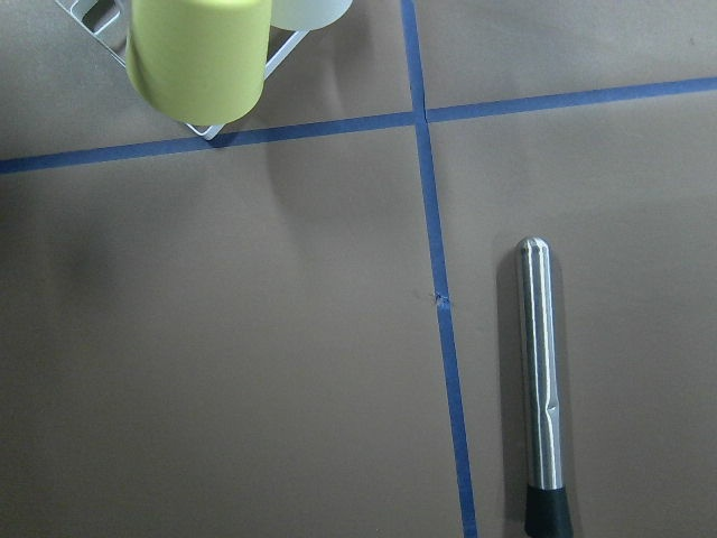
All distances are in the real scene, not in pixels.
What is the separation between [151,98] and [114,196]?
0.416 feet

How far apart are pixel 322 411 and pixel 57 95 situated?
29.7 centimetres

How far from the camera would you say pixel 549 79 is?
1.242 ft

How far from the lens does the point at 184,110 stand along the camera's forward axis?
0.274 m

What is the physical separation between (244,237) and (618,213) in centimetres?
27.2

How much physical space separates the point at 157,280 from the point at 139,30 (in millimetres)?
181

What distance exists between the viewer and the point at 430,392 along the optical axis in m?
0.377

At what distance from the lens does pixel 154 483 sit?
374 millimetres

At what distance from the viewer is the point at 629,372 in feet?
1.241

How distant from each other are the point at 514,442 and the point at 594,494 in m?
0.070

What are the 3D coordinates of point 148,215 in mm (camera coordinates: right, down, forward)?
(-151, -40, 375)

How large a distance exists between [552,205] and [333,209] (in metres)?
0.159

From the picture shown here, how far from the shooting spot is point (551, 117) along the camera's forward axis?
0.378 m

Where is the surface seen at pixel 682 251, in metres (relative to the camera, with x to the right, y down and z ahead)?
(0.236, -0.015, 0.379)

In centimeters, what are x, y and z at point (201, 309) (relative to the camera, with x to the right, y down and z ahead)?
(-11.4, 2.7, 37.5)

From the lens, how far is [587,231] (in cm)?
37.8

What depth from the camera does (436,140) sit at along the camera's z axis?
37.8 cm

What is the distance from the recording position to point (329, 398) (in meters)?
0.376
